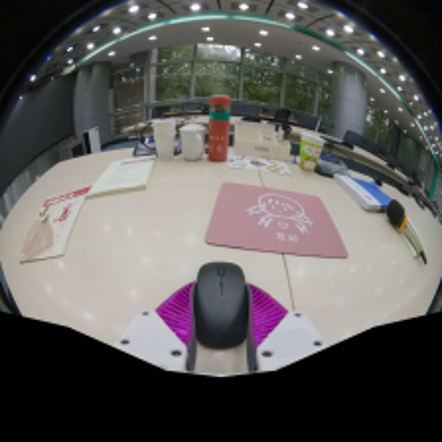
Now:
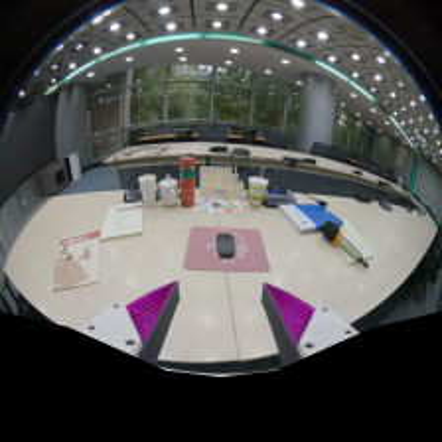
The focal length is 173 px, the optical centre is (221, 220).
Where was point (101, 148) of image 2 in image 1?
[124, 125]
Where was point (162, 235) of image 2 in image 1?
[176, 191]
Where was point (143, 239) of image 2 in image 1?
[146, 195]
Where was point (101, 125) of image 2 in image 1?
[125, 103]
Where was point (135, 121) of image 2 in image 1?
[160, 99]
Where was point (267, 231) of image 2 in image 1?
[329, 202]
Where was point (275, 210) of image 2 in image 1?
[330, 179]
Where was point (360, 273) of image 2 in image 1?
[422, 269]
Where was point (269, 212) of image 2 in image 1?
[324, 180]
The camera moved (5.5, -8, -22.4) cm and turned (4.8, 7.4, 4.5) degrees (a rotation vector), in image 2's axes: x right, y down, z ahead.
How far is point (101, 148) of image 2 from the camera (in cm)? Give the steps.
Match in image 1: (124, 125)
Lens distortion: too large to triangulate
Estimated depth: about 412.0 cm
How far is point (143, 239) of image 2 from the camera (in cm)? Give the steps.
Match in image 1: (146, 195)
Lens distortion: too large to triangulate
Estimated depth: about 56.7 cm
